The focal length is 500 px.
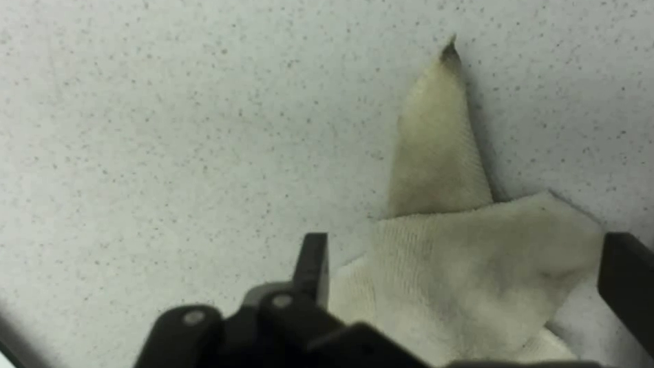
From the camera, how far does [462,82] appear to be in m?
0.238

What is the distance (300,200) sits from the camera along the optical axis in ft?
0.912

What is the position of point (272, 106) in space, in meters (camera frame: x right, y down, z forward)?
(-0.027, -0.039, 0.258)

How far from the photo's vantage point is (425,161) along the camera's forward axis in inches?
10.06

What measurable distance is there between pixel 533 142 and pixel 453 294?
0.101 metres

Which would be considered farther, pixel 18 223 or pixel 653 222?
pixel 18 223

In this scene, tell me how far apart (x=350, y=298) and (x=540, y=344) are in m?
0.118

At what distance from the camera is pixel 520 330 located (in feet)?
0.967

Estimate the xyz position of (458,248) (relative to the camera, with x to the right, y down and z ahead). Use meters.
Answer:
(0.073, 0.036, 0.274)

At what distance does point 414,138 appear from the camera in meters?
0.253

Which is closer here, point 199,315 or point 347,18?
point 199,315

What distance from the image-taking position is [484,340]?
299 mm

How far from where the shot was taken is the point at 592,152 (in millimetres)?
248

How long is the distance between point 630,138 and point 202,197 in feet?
0.741

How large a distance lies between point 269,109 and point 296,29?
1.66 inches

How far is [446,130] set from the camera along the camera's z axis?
0.808 ft

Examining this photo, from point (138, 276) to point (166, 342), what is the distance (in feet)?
0.731

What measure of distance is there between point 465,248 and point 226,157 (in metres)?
0.138

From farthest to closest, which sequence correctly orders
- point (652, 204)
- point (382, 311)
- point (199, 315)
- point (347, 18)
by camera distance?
1. point (382, 311)
2. point (652, 204)
3. point (347, 18)
4. point (199, 315)

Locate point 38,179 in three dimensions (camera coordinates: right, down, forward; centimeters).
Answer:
(-15.7, -0.2, 28.8)

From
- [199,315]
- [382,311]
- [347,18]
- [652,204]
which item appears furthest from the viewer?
[382,311]

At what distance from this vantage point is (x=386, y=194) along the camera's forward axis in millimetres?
271
